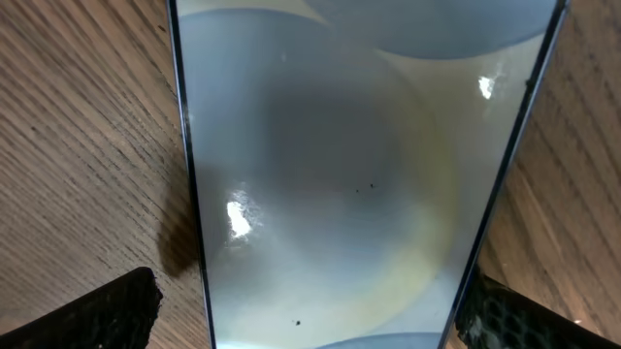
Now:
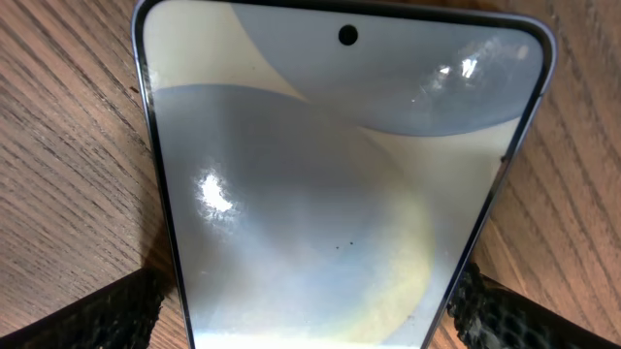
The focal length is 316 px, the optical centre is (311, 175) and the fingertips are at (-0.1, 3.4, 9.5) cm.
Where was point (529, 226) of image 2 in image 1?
[561, 177]
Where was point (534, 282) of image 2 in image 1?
[570, 247]
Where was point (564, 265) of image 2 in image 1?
[603, 225]
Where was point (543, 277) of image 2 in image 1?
[581, 240]
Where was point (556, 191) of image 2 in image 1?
[589, 134]
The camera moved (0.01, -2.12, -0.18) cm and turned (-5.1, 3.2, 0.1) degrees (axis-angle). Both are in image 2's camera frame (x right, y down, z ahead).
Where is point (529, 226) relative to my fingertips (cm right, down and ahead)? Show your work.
Same point in image 1: (561, 177)
Lens distortion: small
Corrected for the turn = (561, 177) rotated by (5.1, -3.2, -0.1) degrees = (534, 149)
Disparity in y = 149 − 226 = -77 px
Pixels from centre = 149 − 175 = -26 px
Depth = (focal length × move down − pixels from centre × move ahead) / disparity = (316 × (-2.12) − (-26) × (-0.18)) / (-77) = (-669.92 − 4.68) / (-77) = -674.6 / (-77) = 8.8 cm
Right of the camera = (x − centre x) × depth / focal length = (529 − 311) × 8.8 / 316 = 6.1 cm
Down from the camera = (y − centre y) × depth / focal length = (226 − 175) × 8.8 / 316 = 1.4 cm
Offset = (right, down, depth) − fingertips = (6.1, 1.4, 8.8) − (-0.1, 3.4, 9.5) = (6.2, -2.0, -0.7) cm
Would the fingertips close on that exact spot? no
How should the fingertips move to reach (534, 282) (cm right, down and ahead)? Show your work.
Same point in image 1: (570, 247)
Lens distortion: small
Corrected for the turn = (570, 247) rotated by (5.1, -3.2, -0.1) degrees = (538, 215)
Disparity in y = 215 − 282 = -67 px
Pixels from centre = 215 − 175 = 40 px
Depth = (focal length × move down − pixels from centre × move ahead) / disparity = (316 × (-2.12) − 40 × (-0.18)) / (-67) = (-669.92 − (-7.2)) / (-67) = -662.72 / (-67) = 9.9 cm
Right of the camera = (x − centre x) × depth / focal length = (534 − 311) × 9.9 / 316 = 7.0 cm
Down from the camera = (y − centre y) × depth / focal length = (282 − 175) × 9.9 / 316 = 3.4 cm
Offset = (right, down, depth) − fingertips = (7.0, 3.4, 9.9) − (-0.1, 3.4, 9.5) = (7.1, 0.0, 0.4) cm
Would the fingertips close on that exact spot? no
